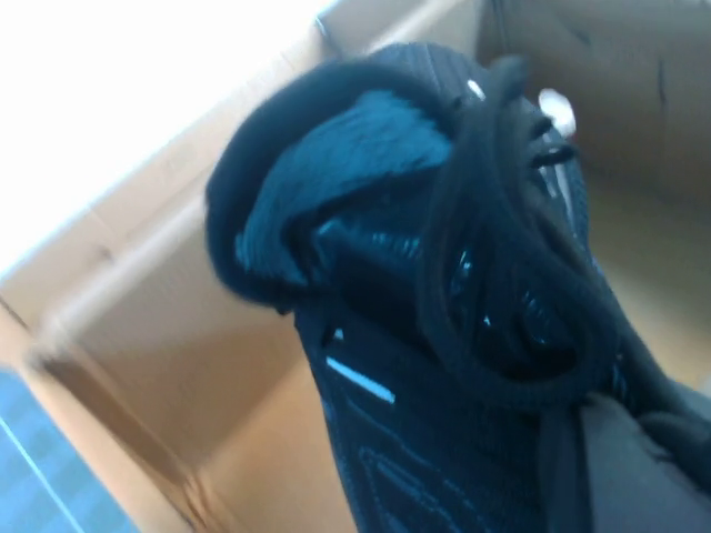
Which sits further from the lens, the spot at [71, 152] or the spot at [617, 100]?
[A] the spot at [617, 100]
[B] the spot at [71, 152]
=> B
